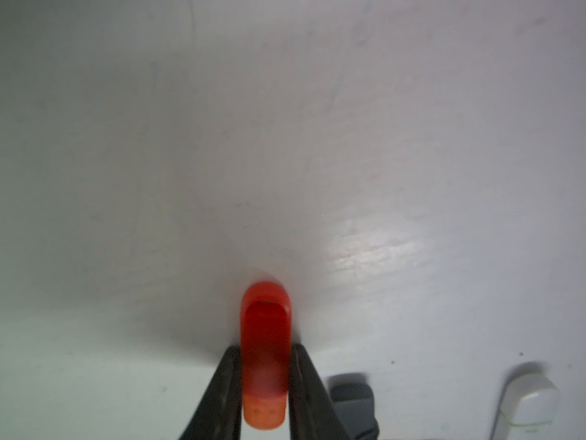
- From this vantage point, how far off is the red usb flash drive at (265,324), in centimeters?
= 7.6
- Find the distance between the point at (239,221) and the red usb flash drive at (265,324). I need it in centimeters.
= 3.1
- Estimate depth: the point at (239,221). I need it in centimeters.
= 7.1
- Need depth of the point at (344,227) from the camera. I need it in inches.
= 2.9
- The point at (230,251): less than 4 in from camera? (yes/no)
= Yes.
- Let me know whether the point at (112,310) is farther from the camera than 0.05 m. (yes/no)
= Yes.
